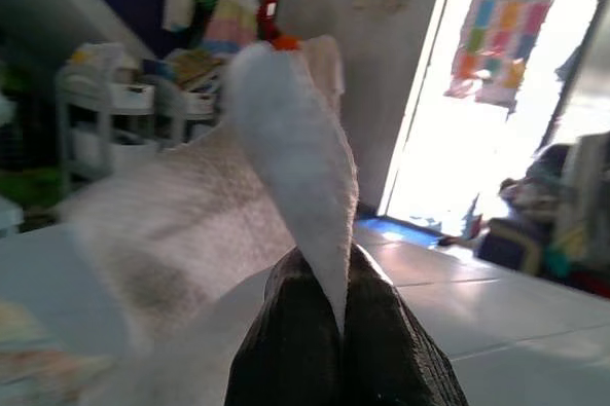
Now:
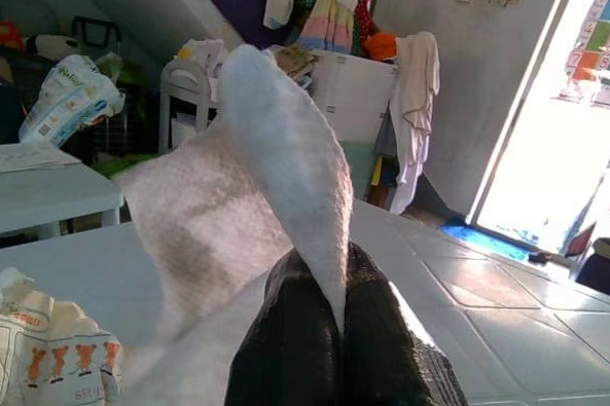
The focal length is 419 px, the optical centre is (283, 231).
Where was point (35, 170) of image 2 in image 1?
out of view
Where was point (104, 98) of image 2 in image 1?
out of view
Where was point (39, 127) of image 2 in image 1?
out of view
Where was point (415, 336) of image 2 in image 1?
on the gripper
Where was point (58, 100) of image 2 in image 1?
out of view
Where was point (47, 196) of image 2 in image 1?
out of view
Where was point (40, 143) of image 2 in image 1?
out of view
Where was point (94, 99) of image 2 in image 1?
out of view
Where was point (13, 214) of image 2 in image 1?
out of view
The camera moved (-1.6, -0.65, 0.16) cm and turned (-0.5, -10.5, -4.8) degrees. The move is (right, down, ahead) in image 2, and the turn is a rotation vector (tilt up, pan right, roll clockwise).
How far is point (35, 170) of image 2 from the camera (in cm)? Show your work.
Same point in image 1: out of view, so can't triangulate
Depth ~ 118.5 cm
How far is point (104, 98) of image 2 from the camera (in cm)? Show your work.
Same point in image 1: out of view, so can't triangulate
Depth ~ 151.8 cm
